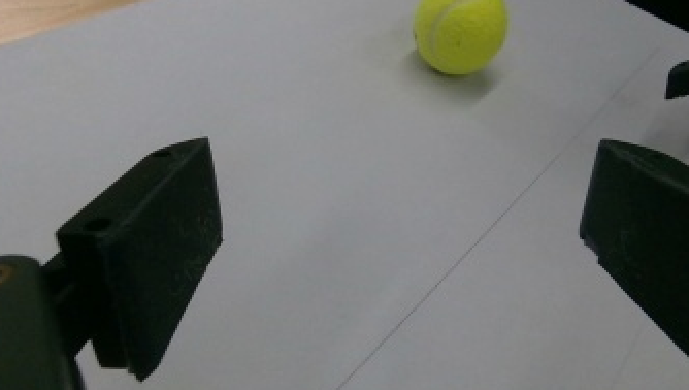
Input: Range to point (467,159)?
Output: 0.284 m
Input: Who's closer to the camera, point (465,248) or point (110,252)?
Output: Point (110,252)
Input: How far away from the viewer does point (380,65) sit?
Output: 0.333 m
Input: From the camera, how far is point (353,366)?
Output: 0.196 m
